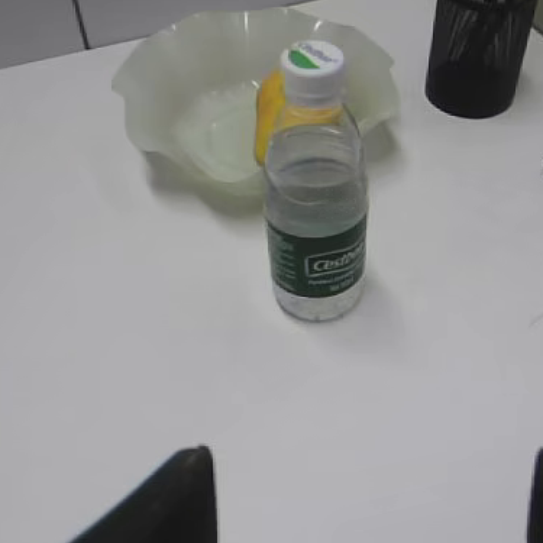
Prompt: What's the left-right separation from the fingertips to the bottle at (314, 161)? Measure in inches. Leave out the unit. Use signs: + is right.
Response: -1

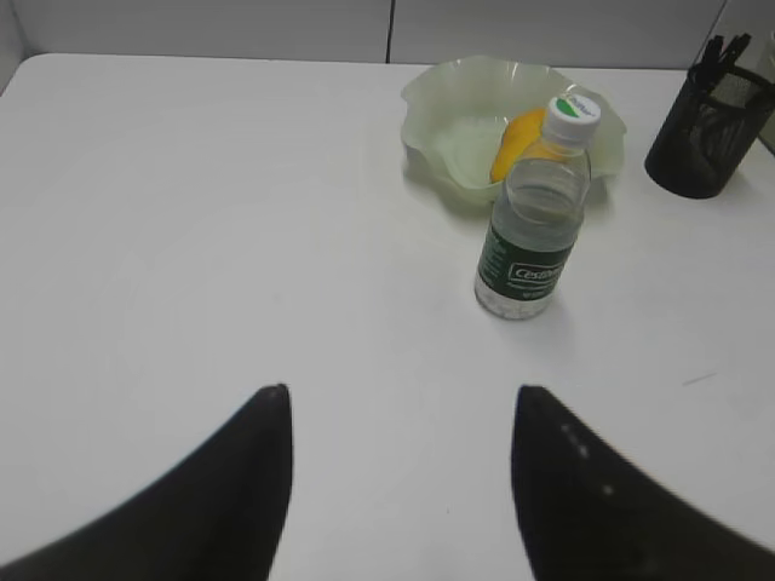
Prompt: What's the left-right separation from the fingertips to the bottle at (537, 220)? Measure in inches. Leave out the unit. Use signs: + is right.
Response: +4

